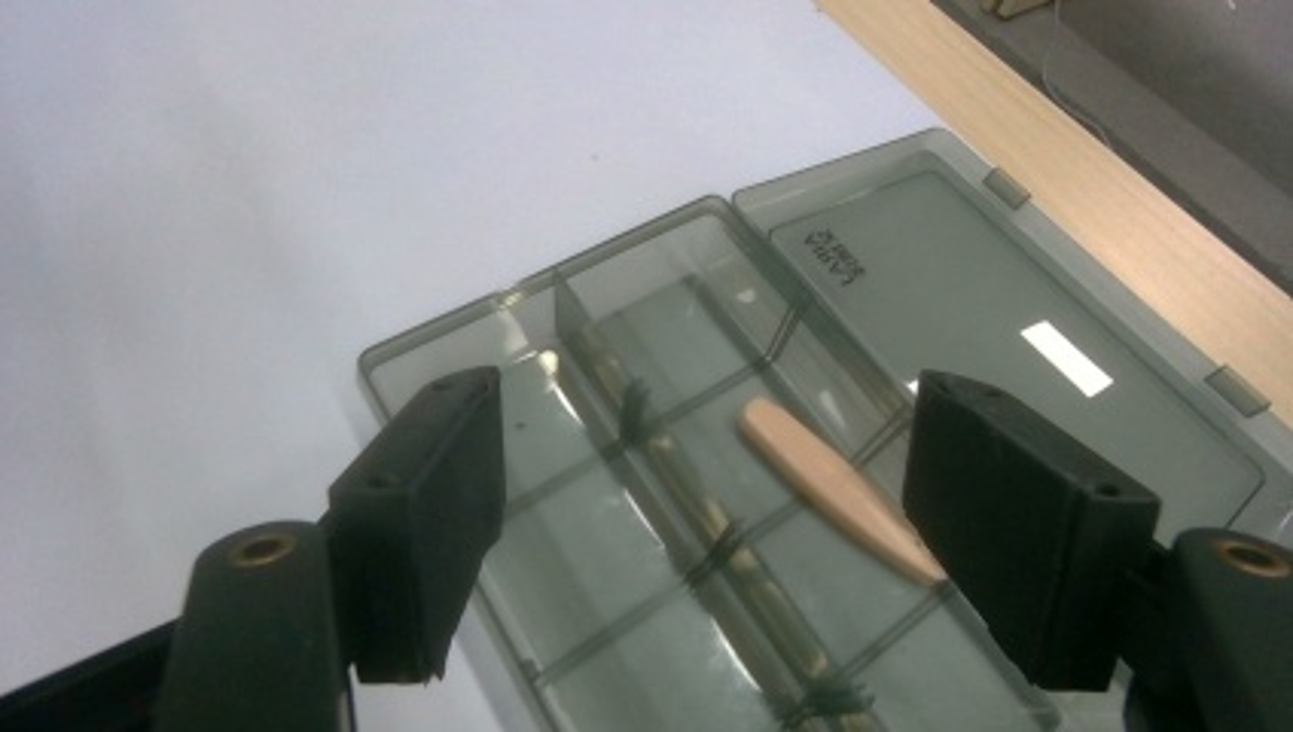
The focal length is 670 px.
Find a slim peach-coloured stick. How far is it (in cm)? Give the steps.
Location: (849, 501)
Edges: (746, 406), (936, 582)
Span in the image = √((936 - 746)² + (582 - 406)²) = 259 px
Physical span ≈ 8.0 cm
Depth = focal length · physical span / span in the image = 670 · 8.0 / 259 = 20.7 cm
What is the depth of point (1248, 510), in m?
0.23
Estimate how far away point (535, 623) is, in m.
0.19
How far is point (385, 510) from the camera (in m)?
0.07
